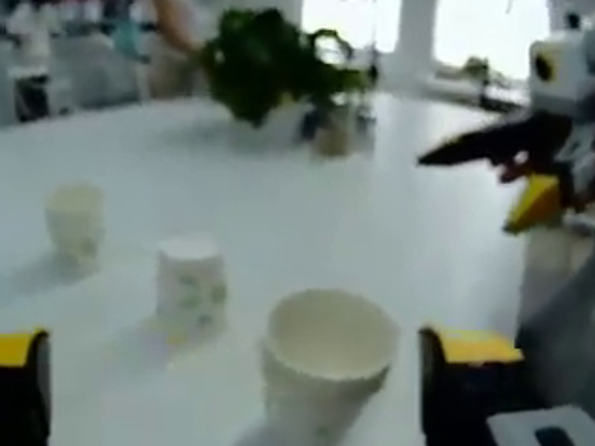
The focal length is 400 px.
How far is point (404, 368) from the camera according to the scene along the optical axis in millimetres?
326

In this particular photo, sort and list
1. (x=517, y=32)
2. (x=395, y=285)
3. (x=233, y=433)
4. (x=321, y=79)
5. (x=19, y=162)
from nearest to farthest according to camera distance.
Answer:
(x=233, y=433) < (x=395, y=285) < (x=19, y=162) < (x=321, y=79) < (x=517, y=32)

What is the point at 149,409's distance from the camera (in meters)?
0.255

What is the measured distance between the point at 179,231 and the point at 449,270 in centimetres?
34.8

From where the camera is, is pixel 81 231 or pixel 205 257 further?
pixel 81 231

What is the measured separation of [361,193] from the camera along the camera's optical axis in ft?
2.245

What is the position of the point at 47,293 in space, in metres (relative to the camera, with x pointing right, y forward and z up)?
(-0.246, 0.343, -0.080)

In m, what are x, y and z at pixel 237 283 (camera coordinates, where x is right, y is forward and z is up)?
(-0.062, 0.417, -0.065)

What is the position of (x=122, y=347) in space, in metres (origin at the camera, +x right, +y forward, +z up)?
(-0.142, 0.305, -0.111)

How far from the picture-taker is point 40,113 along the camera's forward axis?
90.57 inches

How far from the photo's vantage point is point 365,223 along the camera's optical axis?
0.577 meters

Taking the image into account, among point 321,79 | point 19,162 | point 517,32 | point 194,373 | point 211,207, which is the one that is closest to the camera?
point 194,373

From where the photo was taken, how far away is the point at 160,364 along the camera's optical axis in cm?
29.8

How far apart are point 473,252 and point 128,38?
5.032 metres

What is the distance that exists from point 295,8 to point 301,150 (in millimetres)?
5795

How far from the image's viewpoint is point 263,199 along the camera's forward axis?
623 mm

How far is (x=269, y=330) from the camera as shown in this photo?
20.2 cm

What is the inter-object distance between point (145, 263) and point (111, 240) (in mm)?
69

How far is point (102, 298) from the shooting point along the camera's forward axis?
1.169 ft

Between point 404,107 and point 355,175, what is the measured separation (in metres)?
1.005

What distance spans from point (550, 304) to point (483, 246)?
0.192 m

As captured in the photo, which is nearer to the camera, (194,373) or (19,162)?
(194,373)

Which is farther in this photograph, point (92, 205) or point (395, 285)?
point (395, 285)
